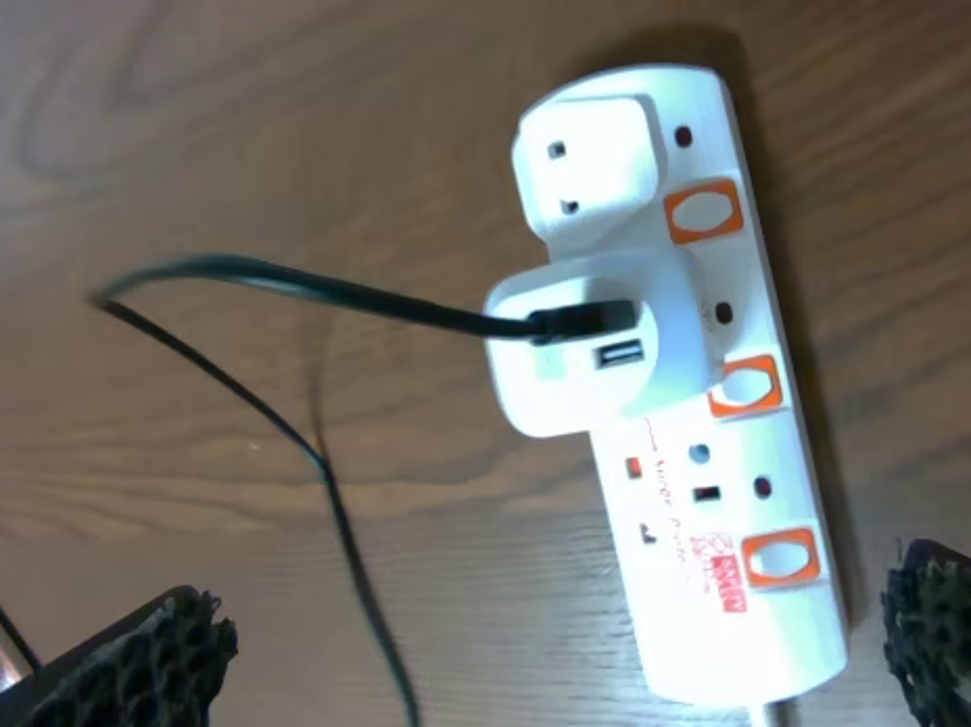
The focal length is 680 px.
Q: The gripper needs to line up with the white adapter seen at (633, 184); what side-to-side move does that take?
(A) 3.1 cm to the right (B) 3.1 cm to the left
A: (A)
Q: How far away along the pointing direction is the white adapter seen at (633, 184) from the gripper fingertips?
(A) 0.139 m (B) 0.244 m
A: (A)
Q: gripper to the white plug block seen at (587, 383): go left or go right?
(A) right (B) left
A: (A)
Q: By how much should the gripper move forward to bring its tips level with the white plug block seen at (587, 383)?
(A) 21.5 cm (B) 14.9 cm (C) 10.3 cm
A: (C)
